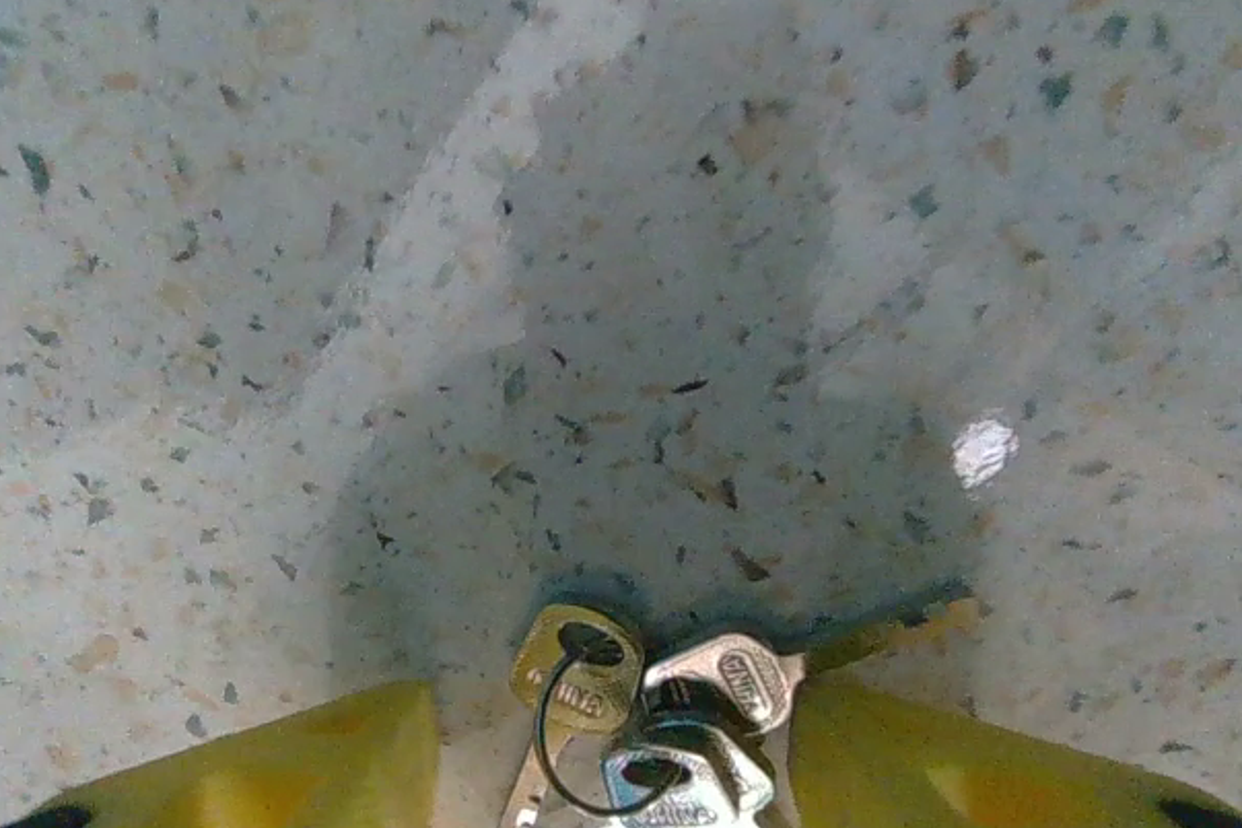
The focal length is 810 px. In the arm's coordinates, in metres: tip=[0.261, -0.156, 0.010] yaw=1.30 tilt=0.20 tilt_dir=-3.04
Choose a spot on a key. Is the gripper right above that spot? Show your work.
Key: pixel (596, 691)
Going straight down, the gripper lands at: (614, 721)
Offset right in the image ≈ -0.002 m
Offset up in the image ≈ 0.006 m
Image right, in the arm's axes = (cos(yaw), sin(yaw)) = (cos(1.30), sin(1.30)) = (0.267, 0.964)
Image up, in the arm's axes = (-sin(yaw), cos(yaw)) = (-0.964, 0.267)
Move = offset right · image right + offset up · image up = -0.002 · (0.267, 0.964) + 0.006 · (-0.964, 0.267) = (-0.006, 0.000) m
Goal = tip + move = (0.261, -0.156) + (-0.006, 0.000) = (0.255, -0.156) m
Length of the move = √((-0.006)² + 0.000²) = 0.006 m
Lined up (within 0.02 m)? 0.006 < 0.02, so yes
